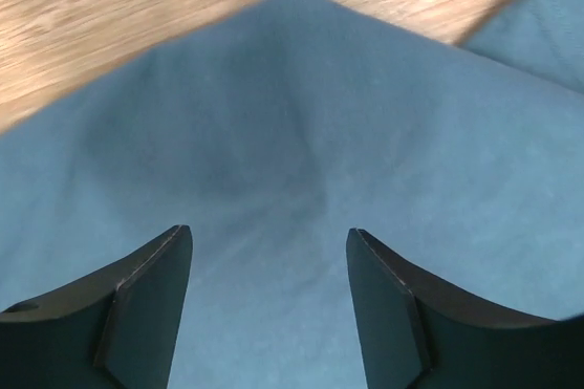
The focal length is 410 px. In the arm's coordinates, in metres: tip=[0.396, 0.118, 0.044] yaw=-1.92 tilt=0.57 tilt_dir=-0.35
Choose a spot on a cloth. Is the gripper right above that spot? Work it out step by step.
Cloth: pixel (299, 122)
Where the gripper would land: (268, 212)
Gap right in the image ≈ 0.013 m
Gap up in the image ≈ 0.039 m
Image right, in the arm's axes = (cos(yaw), sin(yaw)) = (cos(-1.92), sin(-1.92)) = (-0.342, -0.940)
Image up, in the arm's axes = (-sin(yaw), cos(yaw)) = (0.940, -0.342)
Move = gap right * image right + gap up * image up = 0.013 * (-0.342, -0.940) + 0.039 * (0.940, -0.342) = (0.032, -0.026) m
Goal = tip + move = (0.396, 0.118) + (0.032, -0.026) = (0.428, 0.092) m
Length of the move = sqrt(0.032^2 + (-0.026)^2) = 0.041 m
Lined up (within 0.02 m)? 0.041 >= 0.02, so no
